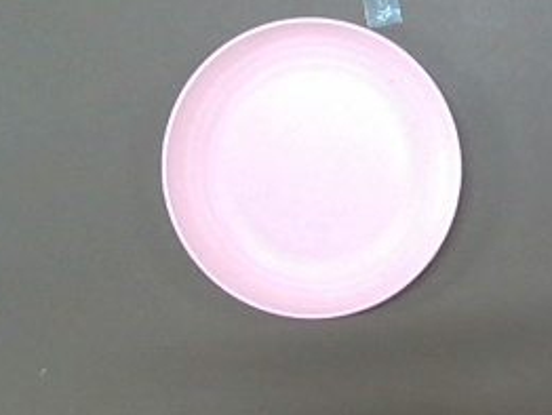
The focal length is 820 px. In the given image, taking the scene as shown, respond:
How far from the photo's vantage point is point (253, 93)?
0.564m

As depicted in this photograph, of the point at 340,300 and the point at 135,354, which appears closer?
the point at 340,300

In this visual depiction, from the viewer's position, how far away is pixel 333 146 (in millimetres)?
555

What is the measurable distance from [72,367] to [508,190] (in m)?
0.331

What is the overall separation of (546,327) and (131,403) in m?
0.296

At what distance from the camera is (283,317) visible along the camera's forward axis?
1.893 feet

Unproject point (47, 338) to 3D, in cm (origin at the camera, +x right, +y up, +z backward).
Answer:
(-15.7, -9.2, -61.6)

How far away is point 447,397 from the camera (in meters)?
0.557

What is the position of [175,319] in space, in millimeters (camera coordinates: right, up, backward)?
(-67, -78, -595)

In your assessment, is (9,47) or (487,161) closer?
(487,161)

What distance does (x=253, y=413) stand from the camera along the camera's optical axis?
0.587 meters

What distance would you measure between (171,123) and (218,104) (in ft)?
0.108

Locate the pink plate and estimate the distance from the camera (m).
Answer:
(310, 167), 0.559 m

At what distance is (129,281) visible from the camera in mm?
600

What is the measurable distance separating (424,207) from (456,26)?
0.125 meters

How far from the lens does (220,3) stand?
0.573m

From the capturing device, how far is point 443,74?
1.783 ft
